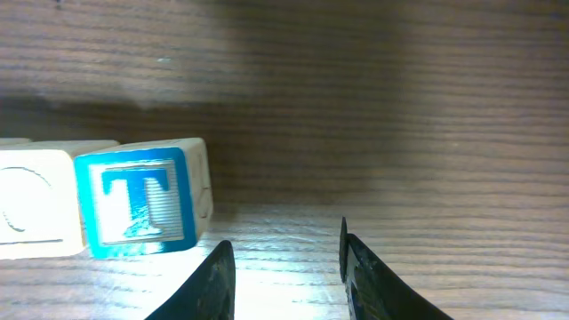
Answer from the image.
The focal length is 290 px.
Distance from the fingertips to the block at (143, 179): 0.050 m.
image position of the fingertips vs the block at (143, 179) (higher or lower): Lower.
